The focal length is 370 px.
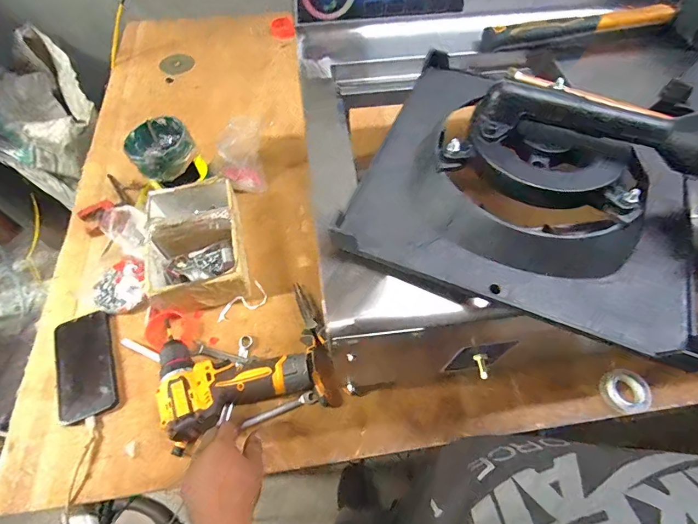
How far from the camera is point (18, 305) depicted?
1.476 meters

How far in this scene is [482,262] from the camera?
1.060 feet

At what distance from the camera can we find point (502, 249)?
32.1 cm

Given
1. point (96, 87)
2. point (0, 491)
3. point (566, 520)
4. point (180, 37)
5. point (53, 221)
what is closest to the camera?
point (566, 520)

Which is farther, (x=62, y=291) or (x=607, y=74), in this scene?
(x=62, y=291)

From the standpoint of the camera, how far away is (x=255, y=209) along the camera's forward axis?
73.9cm

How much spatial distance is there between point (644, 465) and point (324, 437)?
15.37 inches

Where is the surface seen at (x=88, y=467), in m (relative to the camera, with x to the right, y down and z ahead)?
(-0.366, 0.289, 0.519)

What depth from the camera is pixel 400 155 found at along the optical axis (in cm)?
39.3

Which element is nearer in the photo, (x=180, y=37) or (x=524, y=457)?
(x=524, y=457)

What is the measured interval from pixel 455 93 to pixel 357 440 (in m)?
0.484

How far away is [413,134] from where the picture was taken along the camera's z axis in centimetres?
40.7

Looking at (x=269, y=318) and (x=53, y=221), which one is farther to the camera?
(x=53, y=221)

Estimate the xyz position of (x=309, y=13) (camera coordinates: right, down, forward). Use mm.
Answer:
(-53, -331, 493)

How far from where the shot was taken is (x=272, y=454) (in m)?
0.527

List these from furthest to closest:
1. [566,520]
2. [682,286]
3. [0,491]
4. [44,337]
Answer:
[44,337] > [0,491] > [682,286] > [566,520]

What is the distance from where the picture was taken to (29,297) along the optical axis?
1.487 meters

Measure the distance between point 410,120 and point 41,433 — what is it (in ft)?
2.207

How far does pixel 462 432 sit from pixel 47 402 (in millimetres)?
626

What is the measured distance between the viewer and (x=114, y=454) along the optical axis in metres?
0.523

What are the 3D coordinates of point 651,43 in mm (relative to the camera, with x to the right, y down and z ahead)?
(418, -303, 511)

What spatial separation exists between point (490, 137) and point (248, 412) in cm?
48.6

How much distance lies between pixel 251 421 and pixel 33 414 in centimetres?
32.5
